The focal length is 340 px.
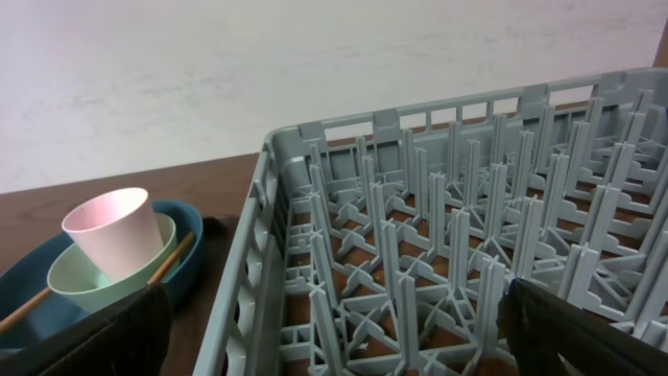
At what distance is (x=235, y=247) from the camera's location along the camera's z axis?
0.239 m

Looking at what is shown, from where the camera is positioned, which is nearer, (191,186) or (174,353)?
(174,353)

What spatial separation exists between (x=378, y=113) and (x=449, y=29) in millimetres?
233

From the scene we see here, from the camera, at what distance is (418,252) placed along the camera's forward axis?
0.337 meters

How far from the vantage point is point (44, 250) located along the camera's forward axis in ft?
1.216

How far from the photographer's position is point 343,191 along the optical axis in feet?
1.424

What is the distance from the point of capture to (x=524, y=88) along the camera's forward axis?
412mm

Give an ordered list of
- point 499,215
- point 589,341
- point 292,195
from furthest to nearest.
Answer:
point 292,195, point 499,215, point 589,341

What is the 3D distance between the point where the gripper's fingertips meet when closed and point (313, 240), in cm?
15.0

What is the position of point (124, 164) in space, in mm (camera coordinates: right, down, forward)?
(-391, -42, 639)

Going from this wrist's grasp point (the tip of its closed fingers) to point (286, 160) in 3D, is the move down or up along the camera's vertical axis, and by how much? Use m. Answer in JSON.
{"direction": "up", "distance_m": 0.068}

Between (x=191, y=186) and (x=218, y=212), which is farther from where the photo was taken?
(x=191, y=186)

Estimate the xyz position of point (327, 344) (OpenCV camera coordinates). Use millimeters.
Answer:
(-2, 102, 219)

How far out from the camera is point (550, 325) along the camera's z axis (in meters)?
0.075

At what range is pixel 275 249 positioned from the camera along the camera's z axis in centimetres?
31.5

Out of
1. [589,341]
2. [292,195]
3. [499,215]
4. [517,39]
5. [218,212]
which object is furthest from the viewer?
[517,39]

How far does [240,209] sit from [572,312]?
0.438 metres

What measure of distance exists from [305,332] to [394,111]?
27.9 cm

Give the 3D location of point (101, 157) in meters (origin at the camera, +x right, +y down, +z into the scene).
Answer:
(-0.430, -0.055, 0.631)

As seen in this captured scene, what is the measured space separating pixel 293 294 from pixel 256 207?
9.1 cm

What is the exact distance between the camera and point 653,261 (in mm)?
219

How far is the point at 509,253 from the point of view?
316 mm

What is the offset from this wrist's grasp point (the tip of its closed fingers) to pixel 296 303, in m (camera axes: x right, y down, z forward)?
(-0.031, 0.072, 0.213)

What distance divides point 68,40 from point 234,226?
42.0cm

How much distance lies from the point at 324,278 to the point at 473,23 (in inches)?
19.11

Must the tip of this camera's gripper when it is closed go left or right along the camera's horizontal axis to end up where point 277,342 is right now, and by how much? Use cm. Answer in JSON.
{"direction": "left", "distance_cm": 4.1}

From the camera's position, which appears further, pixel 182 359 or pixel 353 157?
pixel 353 157
